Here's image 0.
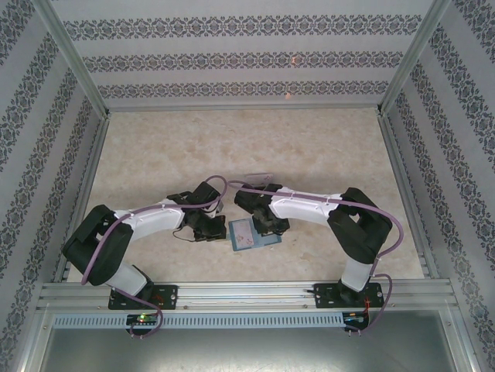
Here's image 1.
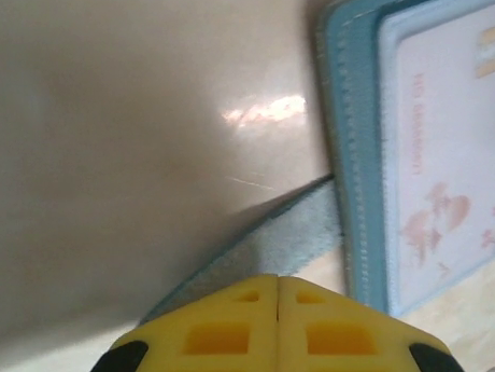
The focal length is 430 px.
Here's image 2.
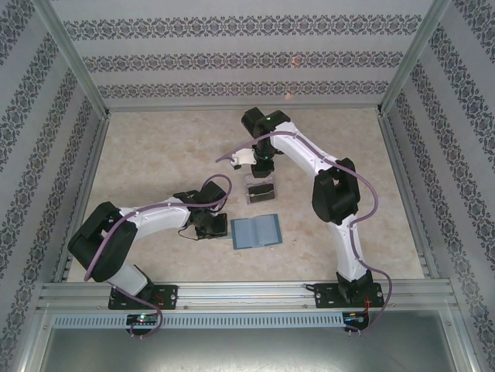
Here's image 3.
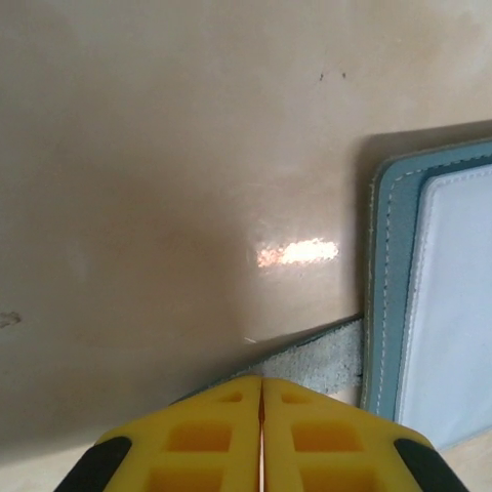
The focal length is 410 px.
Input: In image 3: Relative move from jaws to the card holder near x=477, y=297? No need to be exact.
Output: 0.06m right, 0.01m up and 0.02m forward in the hand's frame.
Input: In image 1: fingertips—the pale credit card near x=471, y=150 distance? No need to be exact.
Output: Close to 0.06m.
